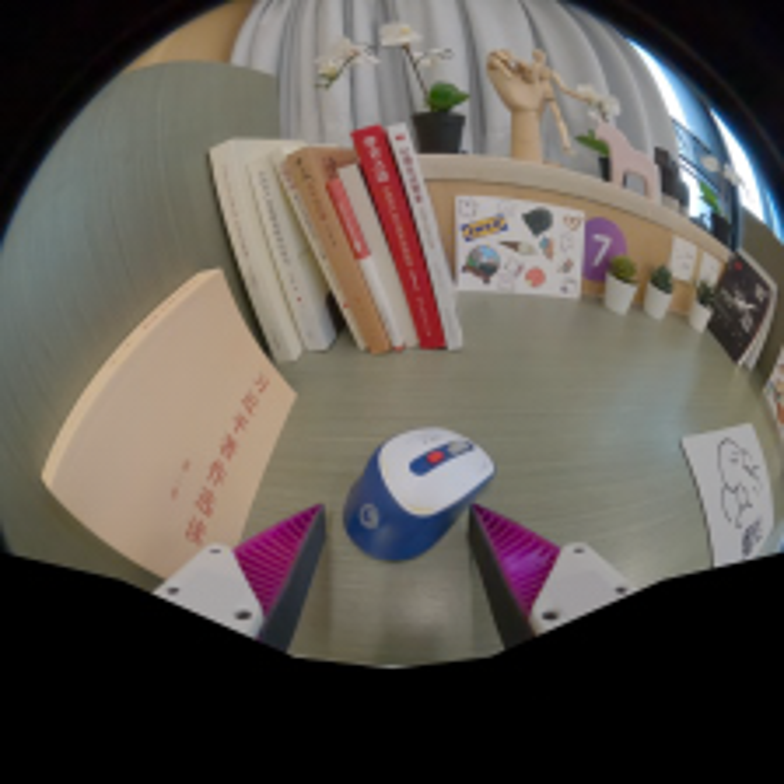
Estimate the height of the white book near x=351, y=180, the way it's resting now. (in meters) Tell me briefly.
The white book near x=351, y=180 rises 0.193 meters from the tabletop.

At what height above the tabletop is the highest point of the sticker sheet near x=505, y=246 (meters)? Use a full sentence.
Measured up from the tabletop, the highest point of the sticker sheet near x=505, y=246 is at 0.137 meters.

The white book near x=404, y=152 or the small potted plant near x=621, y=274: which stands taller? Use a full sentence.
Of the white book near x=404, y=152 and the small potted plant near x=621, y=274, the white book is taller.

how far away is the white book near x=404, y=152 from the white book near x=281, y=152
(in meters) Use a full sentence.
The Euclidean distance from the white book near x=281, y=152 to the white book near x=404, y=152 measures 0.110 meters.

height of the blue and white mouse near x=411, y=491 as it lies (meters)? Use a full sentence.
In this pose, the height of the blue and white mouse near x=411, y=491 is 0.042 meters.

